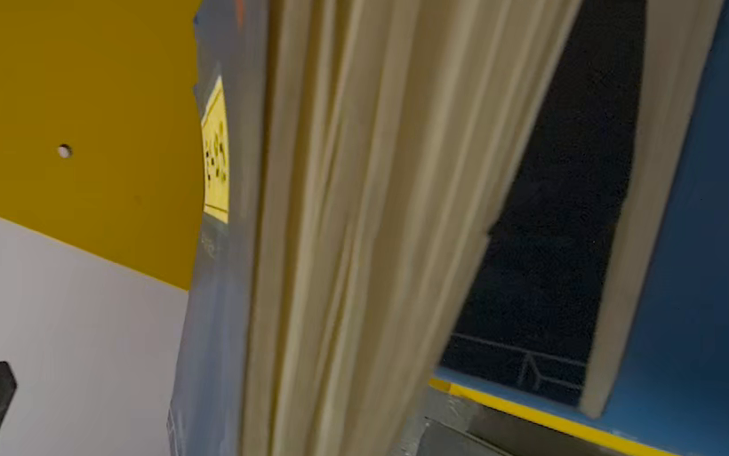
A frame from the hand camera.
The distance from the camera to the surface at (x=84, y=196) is 25.4 cm.
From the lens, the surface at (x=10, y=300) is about 58.6 cm away.
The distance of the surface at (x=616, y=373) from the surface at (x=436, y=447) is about 20.2 cm.
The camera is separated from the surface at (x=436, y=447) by 34.6 cm.
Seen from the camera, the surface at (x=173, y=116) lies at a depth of 27.9 cm.
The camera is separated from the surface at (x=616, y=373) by 16.4 cm.
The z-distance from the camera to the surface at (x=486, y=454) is 32.3 cm.
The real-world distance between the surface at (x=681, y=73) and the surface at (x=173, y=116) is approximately 19.9 cm.
